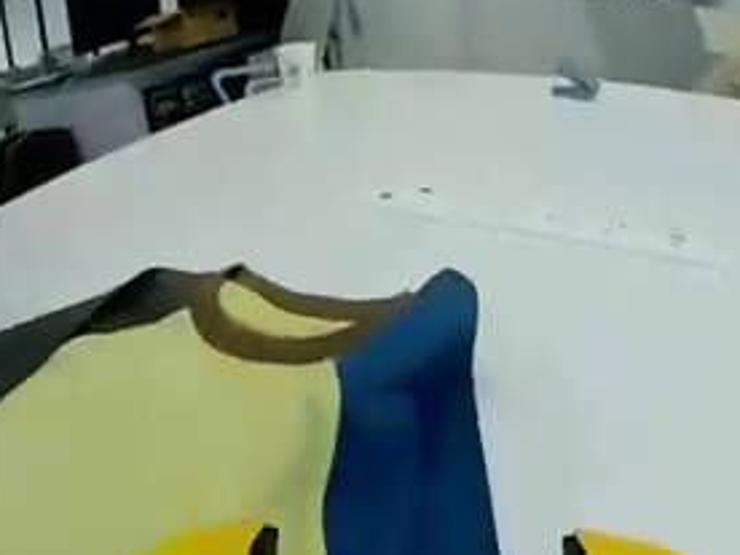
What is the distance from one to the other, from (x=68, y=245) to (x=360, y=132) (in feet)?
1.161

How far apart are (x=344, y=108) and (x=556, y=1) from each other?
2.038 meters

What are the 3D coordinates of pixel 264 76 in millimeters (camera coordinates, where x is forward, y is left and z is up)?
(2298, 460, 860)

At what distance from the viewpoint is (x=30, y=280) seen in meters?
0.406

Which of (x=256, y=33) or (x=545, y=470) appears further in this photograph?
(x=256, y=33)

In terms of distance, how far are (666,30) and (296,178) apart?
2305 millimetres

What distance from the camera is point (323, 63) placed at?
7.493 feet

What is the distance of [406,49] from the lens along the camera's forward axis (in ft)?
8.094

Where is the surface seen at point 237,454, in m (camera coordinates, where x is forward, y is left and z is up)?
(0.228, 0.057, -0.075)

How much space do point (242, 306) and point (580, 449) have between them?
0.199 m

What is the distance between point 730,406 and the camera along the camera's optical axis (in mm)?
219

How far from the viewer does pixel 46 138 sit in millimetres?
2236

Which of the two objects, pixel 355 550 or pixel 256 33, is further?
pixel 256 33

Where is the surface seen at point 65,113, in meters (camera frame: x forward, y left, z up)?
(2.252, 1.398, 0.741)

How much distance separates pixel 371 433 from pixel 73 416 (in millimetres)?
161

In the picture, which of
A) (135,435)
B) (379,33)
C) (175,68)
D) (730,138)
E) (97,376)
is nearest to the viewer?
(135,435)

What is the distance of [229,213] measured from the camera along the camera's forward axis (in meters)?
0.473

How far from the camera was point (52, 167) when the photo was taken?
228.1 centimetres

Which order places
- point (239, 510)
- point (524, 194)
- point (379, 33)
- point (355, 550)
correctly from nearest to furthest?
point (355, 550) → point (239, 510) → point (524, 194) → point (379, 33)

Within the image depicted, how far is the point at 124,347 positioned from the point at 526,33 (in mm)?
2595

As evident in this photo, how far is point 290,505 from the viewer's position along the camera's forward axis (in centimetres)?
20.1

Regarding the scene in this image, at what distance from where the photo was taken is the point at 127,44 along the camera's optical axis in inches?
104.41

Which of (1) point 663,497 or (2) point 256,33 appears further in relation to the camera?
(2) point 256,33
